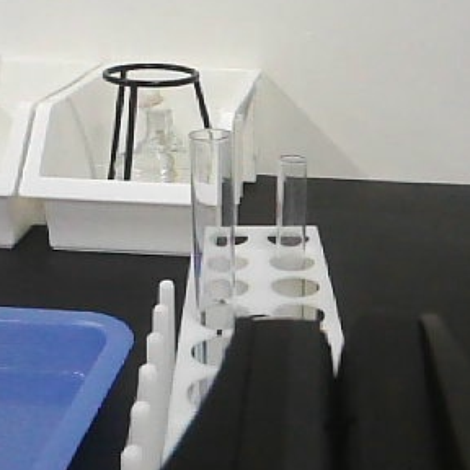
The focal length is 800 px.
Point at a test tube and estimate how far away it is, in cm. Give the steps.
Location: (214, 211)
Endpoints: (211, 129), (216, 328)
Apparent size = √((216 - 211)² + (328 - 129)²) = 199 px
Real size ≈ 8.6 cm
Distance from the camera = focal length × real size / apparent size = 800 × 8.6 / 199 = 34.6 cm
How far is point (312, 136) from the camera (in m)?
0.840
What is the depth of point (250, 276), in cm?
39.4
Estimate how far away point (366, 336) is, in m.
0.106
